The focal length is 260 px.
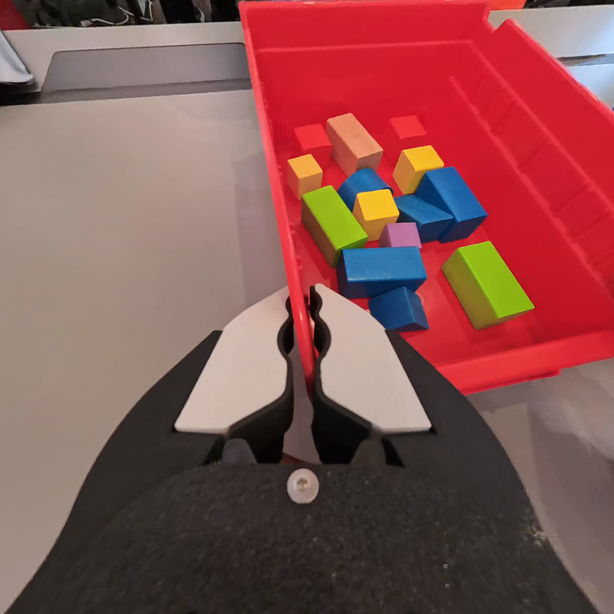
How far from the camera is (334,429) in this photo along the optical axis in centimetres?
7.1

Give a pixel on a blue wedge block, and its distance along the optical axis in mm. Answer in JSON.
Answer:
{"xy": [397, 309], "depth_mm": 193}

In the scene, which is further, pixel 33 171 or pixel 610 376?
pixel 33 171

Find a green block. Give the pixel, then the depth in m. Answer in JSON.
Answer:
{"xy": [332, 222], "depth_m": 0.207}

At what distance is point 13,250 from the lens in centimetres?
22.2

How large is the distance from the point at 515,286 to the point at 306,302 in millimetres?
165

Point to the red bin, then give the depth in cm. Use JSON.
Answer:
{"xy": [365, 66], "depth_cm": 23.8}

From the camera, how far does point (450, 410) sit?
0.220 feet

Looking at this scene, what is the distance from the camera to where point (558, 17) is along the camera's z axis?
1.443 feet

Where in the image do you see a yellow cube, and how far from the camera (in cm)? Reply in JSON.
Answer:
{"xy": [375, 211], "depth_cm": 21.2}

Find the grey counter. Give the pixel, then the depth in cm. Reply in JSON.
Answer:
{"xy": [133, 216], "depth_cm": 24.2}

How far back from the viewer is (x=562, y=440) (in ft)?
0.583

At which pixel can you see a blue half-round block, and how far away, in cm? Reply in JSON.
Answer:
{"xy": [364, 184], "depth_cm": 23.8}

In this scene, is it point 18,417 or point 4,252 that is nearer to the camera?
point 18,417

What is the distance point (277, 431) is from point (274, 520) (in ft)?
0.097

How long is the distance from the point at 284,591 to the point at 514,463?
20.4 centimetres

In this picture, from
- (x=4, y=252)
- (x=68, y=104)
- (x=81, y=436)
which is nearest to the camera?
(x=81, y=436)

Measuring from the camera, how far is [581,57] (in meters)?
0.388

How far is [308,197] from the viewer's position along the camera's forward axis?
0.216 meters

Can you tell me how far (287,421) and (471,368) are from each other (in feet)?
0.392

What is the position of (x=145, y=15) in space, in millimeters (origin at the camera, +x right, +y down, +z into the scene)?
(-1087, -1957, 1732)

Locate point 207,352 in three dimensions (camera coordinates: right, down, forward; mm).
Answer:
(-33, 15, 85)

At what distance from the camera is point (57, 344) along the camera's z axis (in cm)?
19.2
